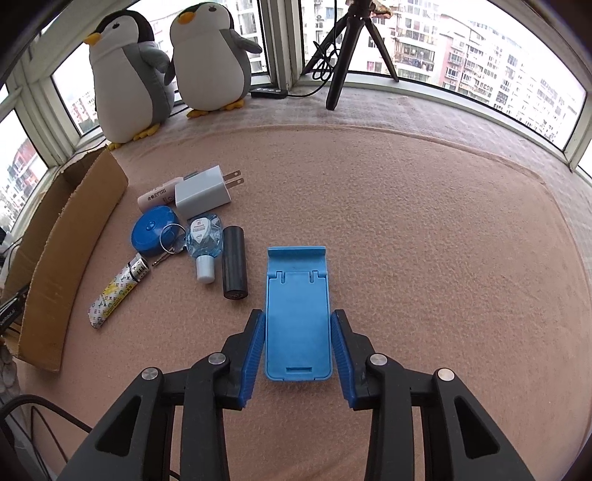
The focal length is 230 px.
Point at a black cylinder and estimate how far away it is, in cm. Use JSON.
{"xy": [234, 267], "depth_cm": 14.6}
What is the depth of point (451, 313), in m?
0.132
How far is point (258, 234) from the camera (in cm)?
17.5
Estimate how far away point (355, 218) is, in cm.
17.7
